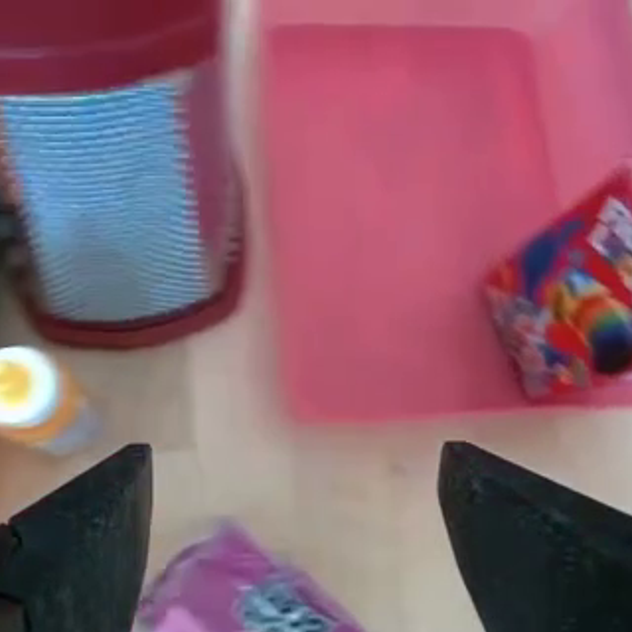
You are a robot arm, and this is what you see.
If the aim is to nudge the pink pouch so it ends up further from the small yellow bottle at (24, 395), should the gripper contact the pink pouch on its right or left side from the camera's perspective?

left

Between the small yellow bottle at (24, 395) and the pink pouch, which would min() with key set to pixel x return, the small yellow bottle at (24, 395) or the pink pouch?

the small yellow bottle

